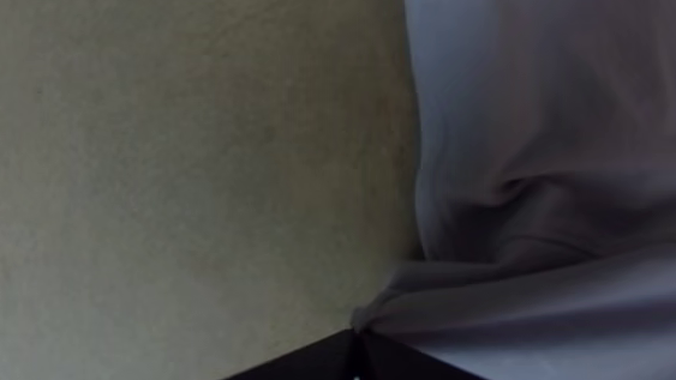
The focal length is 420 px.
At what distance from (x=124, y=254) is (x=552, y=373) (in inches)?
6.38

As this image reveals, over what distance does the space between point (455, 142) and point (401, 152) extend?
0.02 m

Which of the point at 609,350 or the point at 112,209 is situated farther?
the point at 112,209

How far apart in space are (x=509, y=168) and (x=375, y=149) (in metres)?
0.05

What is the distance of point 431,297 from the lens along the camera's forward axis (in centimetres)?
11.6

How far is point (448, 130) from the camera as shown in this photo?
13.6 centimetres

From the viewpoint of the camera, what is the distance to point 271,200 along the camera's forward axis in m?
0.14

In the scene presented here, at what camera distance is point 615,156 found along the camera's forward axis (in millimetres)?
130

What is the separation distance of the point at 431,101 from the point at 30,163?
0.17m

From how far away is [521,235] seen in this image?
12.6 cm

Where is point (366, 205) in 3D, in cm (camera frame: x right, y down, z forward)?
(1.0, 0.5, 14.3)

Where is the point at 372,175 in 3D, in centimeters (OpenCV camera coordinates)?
(1.2, -0.5, 14.3)

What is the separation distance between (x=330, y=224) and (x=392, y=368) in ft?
0.26

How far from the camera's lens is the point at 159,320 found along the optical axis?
142 millimetres

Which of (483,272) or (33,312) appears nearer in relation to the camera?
(483,272)

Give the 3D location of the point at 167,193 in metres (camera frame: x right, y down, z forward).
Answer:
(-0.063, 0.000, 0.144)

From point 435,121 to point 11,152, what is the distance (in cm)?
18.2

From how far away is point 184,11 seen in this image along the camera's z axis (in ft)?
0.48

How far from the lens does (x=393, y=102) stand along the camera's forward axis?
14.4cm

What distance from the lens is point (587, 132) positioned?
0.13m
